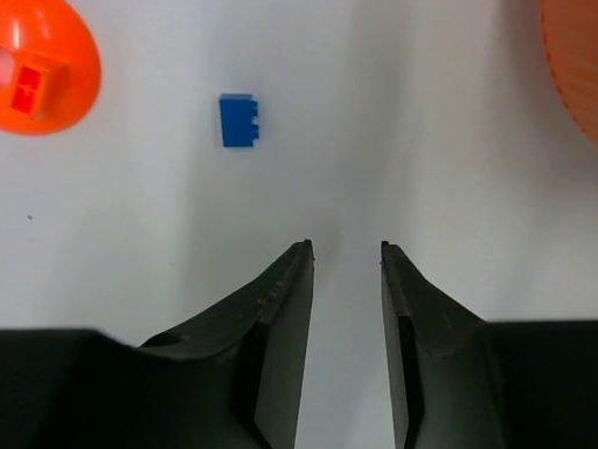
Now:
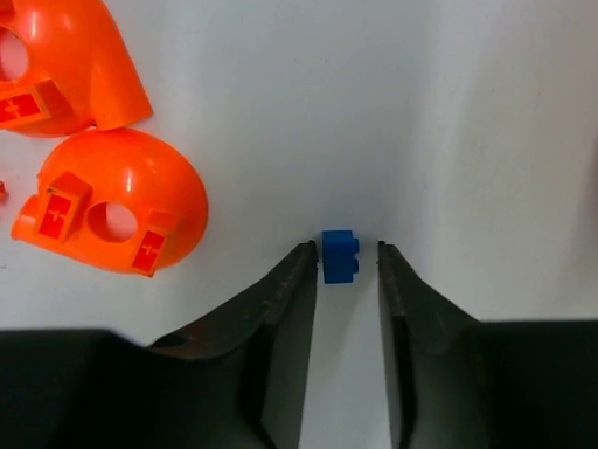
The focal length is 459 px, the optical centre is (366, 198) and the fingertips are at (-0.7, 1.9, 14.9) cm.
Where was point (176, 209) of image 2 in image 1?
[57, 54]
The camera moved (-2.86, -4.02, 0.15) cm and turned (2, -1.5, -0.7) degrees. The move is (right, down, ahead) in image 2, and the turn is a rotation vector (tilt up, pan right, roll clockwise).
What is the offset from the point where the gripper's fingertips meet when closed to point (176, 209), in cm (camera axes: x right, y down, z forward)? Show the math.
In image 1: (57, 54)
Lens distortion: small
With the camera's turn undone = (57, 54) rotated by (-2, 1.5, 0.7) degrees = (79, 70)
Shift in y = 70 - 209 = -139 px
Pixels from centre = 70 - 198 = -128 px
Depth = (focal length * move down - pixels from centre * move ahead) / shift = (459 * (-4.02) - (-128) * 0.15) / (-139) = (-1845.18 - (-19.2)) / (-139) = -1825.98 / (-139) = 13.1 cm
Right of the camera = (x - centre x) * depth / focal length = (176 - 366) * 13.1 / 459 = -5.4 cm
Down from the camera = (y - centre y) * depth / focal length = (209 - 198) * 13.1 / 459 = 0.3 cm
Offset = (right, down, depth) - fingertips = (-5.4, 0.3, 13.1) - (-0.7, 1.9, 14.9) = (-4.7, -1.6, -1.8) cm
Would the fingertips close on that exact spot? no
